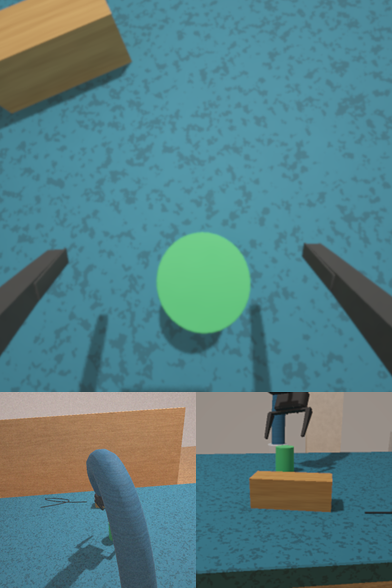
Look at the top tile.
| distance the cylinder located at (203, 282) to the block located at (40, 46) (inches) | 9.3 |
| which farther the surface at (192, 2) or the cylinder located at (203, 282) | surface at (192, 2) |
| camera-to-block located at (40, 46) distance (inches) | 7.7 |
